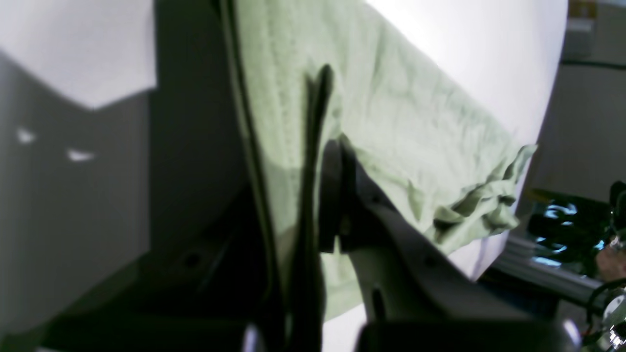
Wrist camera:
depth from camera for the point at (370, 190)
No need to be exact. Tell me briefly.
The range from the camera to the point at (370, 190) is 9 cm.

